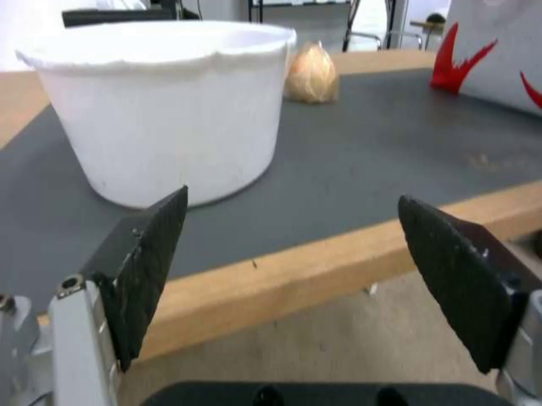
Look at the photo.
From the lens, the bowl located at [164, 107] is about 18.1 cm away.
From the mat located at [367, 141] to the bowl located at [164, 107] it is 24.3 cm.
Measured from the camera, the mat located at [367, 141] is 33.5 cm away.
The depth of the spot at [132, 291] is 8.3 cm.
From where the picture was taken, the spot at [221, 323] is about 17.7 cm away.
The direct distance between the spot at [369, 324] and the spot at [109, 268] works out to 115.3 cm.
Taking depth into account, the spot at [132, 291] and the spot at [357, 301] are 119.9 cm apart.
